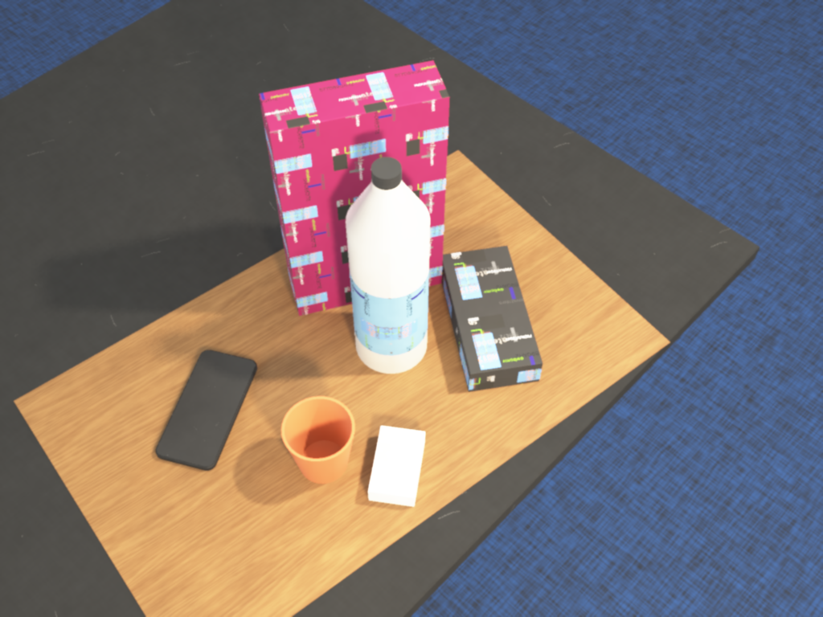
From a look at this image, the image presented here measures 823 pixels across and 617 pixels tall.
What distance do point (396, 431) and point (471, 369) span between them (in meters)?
0.11

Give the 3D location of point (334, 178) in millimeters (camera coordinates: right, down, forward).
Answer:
(-83, -140, 1064)

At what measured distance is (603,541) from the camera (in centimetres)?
183.3

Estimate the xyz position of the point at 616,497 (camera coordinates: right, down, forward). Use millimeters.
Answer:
(390, 361, 1884)

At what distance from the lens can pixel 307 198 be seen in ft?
3.53

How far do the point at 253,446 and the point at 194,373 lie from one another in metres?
0.12

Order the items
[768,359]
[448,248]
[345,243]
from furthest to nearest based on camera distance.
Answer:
[768,359] > [448,248] > [345,243]

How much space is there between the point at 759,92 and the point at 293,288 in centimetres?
175.8

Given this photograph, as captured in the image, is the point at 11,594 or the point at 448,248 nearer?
the point at 11,594

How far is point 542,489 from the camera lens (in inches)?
74.54

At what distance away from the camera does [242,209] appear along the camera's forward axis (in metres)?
1.35

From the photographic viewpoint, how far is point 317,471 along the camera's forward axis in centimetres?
107.1

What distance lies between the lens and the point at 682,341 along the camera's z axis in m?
2.09

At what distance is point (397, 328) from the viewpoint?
111.7 centimetres

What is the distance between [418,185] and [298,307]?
0.23m

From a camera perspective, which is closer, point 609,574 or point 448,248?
point 448,248

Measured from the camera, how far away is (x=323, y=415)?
1.10 metres

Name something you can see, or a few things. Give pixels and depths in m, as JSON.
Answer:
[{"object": "cup", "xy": [319, 437], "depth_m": 1.133}]
